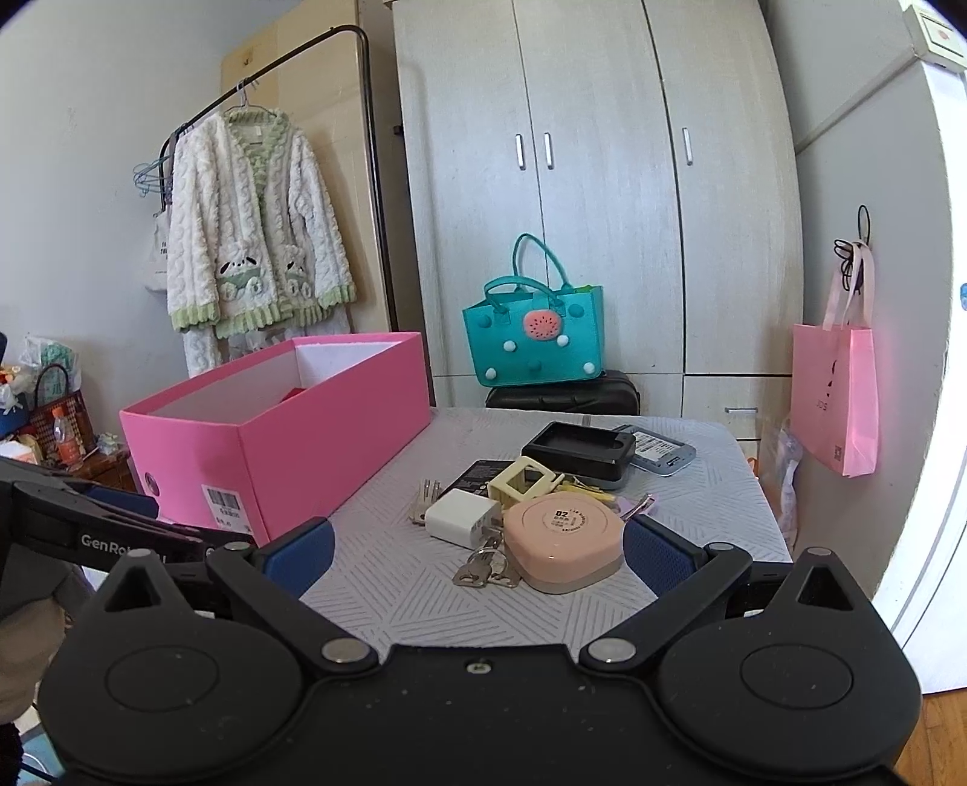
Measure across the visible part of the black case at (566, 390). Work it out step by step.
Physical span ~ 34.2 cm
Edges: (492, 388), (638, 393)
Span in pixels = sqrt((638 - 492)**2 + (393 - 388)**2) = 146 px
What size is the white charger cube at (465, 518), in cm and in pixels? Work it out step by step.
Physical span ~ 4.7 cm
Edges: (429, 507), (490, 527)
Span in pixels = sqrt((490 - 429)**2 + (527 - 507)**2) = 64 px
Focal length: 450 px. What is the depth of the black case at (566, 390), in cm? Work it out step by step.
Distance = focal length * physical span / span in pixels = 450 * 34.2 / 146 = 105.4 cm
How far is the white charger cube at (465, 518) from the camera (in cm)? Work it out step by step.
Distance = focal length * physical span / span in pixels = 450 * 4.7 / 64 = 33.0 cm
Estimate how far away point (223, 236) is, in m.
0.959
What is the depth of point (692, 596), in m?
0.068
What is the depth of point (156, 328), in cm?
133.8
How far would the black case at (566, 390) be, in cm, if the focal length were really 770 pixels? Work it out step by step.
Distance = focal length * physical span / span in pixels = 770 * 34.2 / 146 = 180.4 cm
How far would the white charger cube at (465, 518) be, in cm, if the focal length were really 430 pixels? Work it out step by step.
Distance = focal length * physical span / span in pixels = 430 * 4.7 / 64 = 31.6 cm
